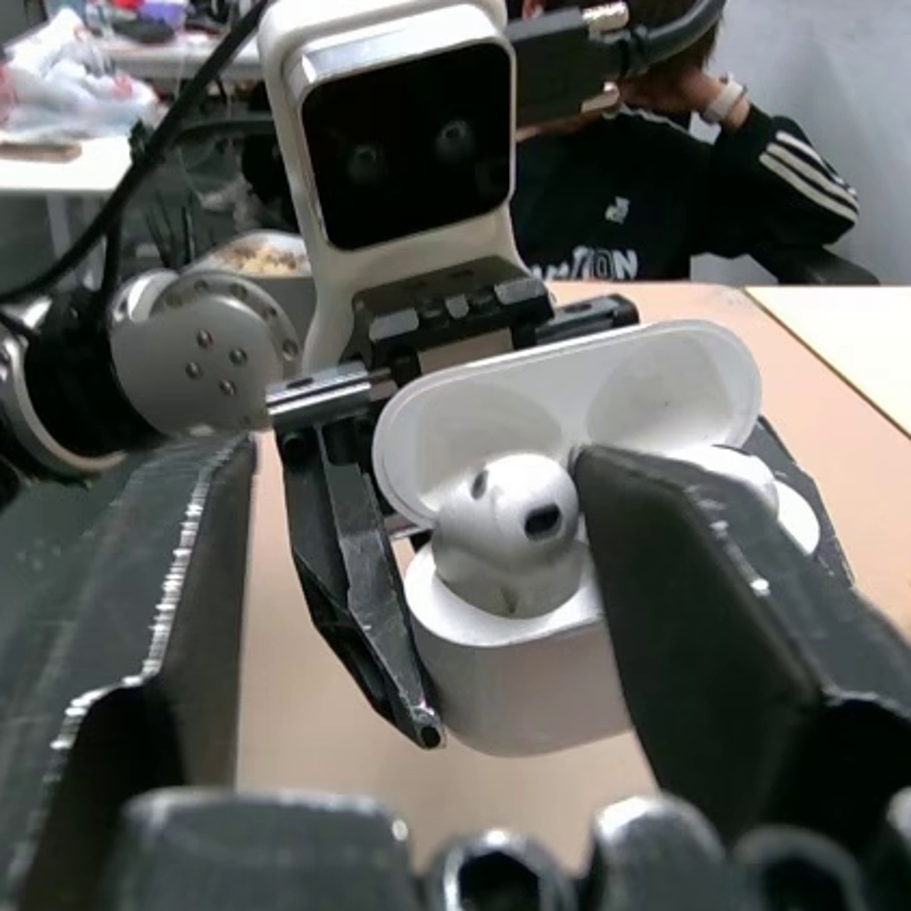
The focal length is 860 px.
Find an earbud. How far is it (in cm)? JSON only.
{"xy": [508, 553], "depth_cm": 10.6}
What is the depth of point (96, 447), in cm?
30.2
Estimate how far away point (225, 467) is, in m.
0.080
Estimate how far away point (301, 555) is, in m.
0.135
